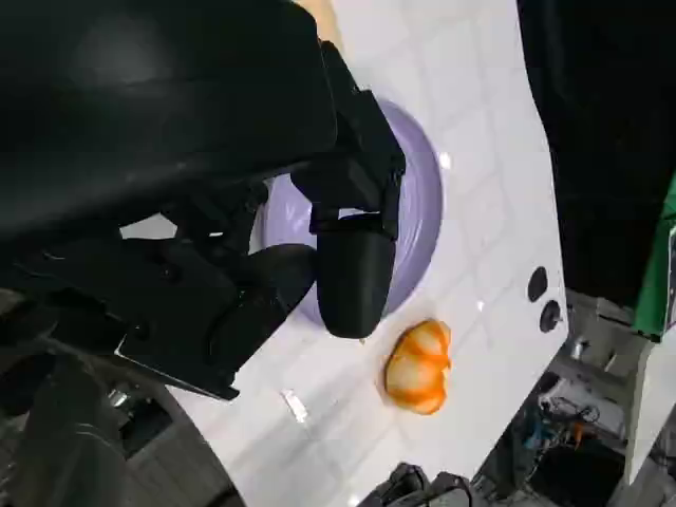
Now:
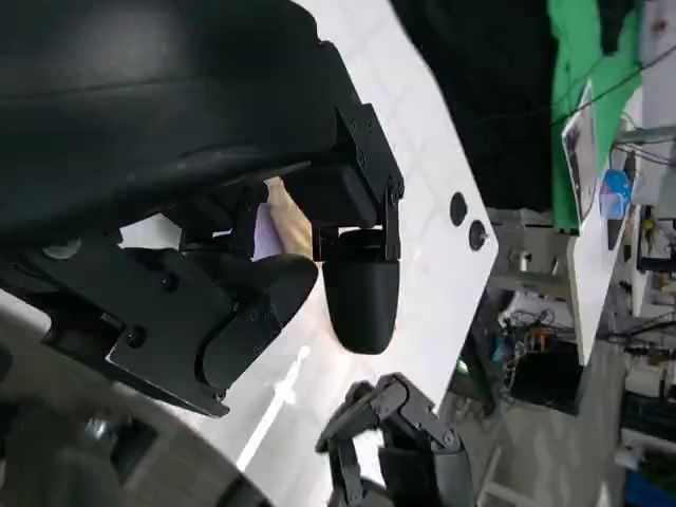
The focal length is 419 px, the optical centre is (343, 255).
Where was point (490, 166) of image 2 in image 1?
[577, 245]
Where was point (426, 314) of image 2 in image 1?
[476, 388]
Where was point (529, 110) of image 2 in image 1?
[638, 198]
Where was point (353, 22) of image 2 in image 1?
[483, 72]
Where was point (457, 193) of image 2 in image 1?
[540, 268]
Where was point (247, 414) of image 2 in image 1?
[271, 451]
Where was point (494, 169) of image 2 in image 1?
[581, 249]
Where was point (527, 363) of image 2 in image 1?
[555, 457]
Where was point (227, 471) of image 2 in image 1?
[224, 477]
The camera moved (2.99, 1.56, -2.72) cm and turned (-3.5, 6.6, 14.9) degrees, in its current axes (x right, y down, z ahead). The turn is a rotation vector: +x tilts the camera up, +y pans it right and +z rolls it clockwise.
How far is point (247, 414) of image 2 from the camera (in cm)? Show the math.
In image 1: (271, 451)
Lens distortion: small
With the camera's turn undone = (271, 451) rotated by (3.5, -6.6, -14.9) degrees = (273, 442)
Shift in y = 442 - 414 = 28 px
Pixels from centre = 442 - 255 = 187 px
Depth = (focal length * move down - pixels from centre * move ahead) / shift = (419 * 1.56 - 187 * (-2.72)) / 28 = (653.64 - (-508.64)) / 28 = 1162.28 / 28 = 41.5 cm
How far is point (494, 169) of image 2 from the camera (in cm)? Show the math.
In image 1: (581, 249)
Lens distortion: small
With the camera's turn undone = (581, 249) rotated by (3.5, -6.6, -14.9) degrees = (511, 173)
Shift in x = 511 - 494 = 17 px
Pixels from centre = 511 - 343 = 168 px
Depth = (focal length * move right - pixels from centre * move ahead) / shift = (419 * 2.99 - 168 * (-2.72)) / 17 = (1252.81 - (-456.96)) / 17 = 1709.77 / 17 = 100.6 cm
